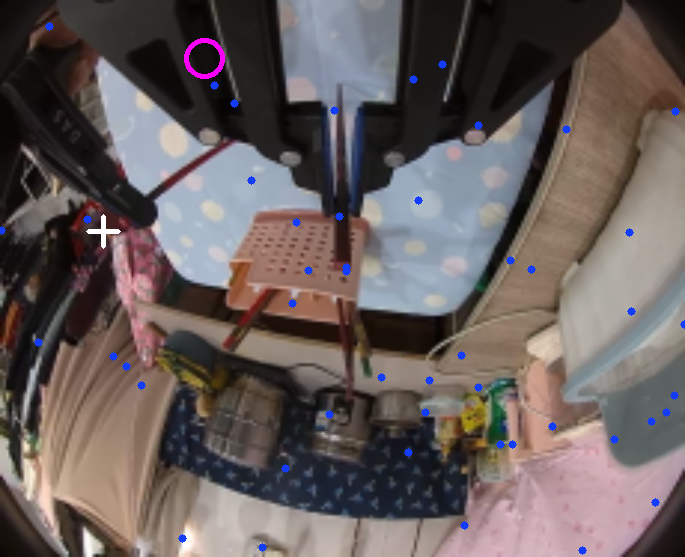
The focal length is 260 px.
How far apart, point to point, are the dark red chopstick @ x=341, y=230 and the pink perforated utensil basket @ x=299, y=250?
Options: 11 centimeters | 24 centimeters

24 centimeters

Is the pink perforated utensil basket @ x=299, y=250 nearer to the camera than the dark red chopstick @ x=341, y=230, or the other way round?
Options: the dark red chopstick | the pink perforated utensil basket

the dark red chopstick

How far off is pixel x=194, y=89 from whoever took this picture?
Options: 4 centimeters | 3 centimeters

4 centimeters

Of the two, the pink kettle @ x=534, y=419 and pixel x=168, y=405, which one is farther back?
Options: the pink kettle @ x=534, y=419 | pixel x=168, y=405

pixel x=168, y=405

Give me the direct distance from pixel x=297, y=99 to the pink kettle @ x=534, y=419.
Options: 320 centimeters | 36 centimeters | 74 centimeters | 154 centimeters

74 centimeters

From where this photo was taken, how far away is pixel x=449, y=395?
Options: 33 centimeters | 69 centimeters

69 centimeters

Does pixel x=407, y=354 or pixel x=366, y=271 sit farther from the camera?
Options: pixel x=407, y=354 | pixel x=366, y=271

pixel x=407, y=354

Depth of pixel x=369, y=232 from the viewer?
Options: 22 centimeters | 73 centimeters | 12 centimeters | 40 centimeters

40 centimeters

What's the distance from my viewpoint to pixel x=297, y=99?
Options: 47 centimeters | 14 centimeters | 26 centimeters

26 centimeters

